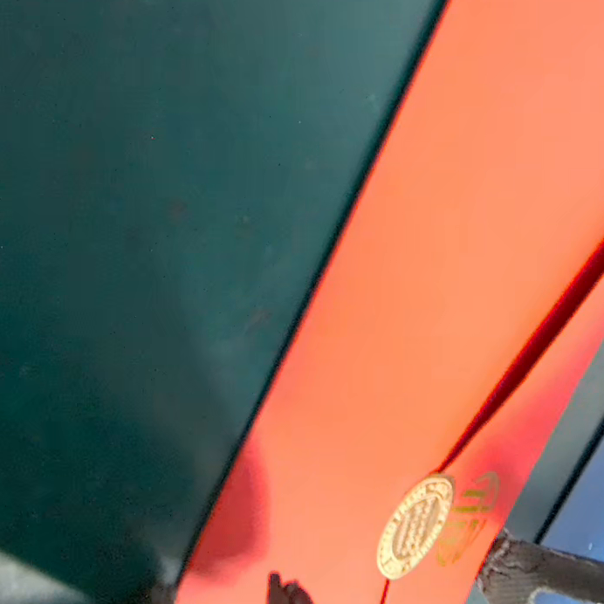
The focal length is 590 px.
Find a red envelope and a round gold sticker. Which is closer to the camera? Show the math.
Red envelope: at (546, 140), depth ≈ 11.2 cm
Round gold sticker: at (413, 529), depth ≈ 13.3 cm
Depths: 11.2 < 13.3
Closer: red envelope
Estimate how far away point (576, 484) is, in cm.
18.3
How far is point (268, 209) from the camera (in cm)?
8.0
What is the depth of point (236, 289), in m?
0.082
